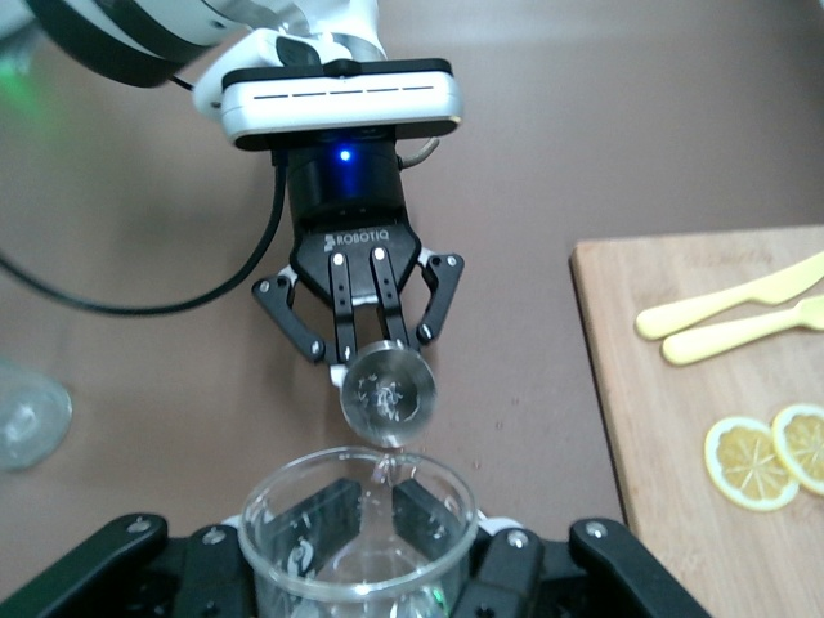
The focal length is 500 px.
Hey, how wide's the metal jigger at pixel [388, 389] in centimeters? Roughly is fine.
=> 4 cm
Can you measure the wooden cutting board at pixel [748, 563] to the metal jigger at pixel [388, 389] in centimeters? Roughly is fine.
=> 25 cm
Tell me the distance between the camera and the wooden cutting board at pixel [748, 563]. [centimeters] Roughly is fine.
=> 30 cm
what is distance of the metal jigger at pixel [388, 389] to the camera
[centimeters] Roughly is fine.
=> 24 cm
